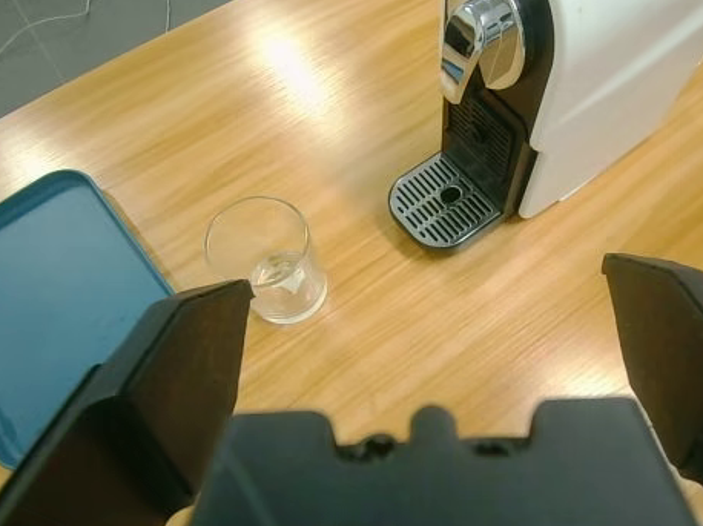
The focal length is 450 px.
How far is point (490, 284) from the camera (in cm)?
39.4
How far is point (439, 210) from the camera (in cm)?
39.1
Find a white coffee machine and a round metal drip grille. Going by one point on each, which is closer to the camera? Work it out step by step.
White coffee machine: pixel (582, 20), depth ≈ 23.6 cm
Round metal drip grille: pixel (435, 201), depth ≈ 39.5 cm
Depths: 23.6 < 39.5
Answer: white coffee machine
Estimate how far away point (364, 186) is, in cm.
42.8
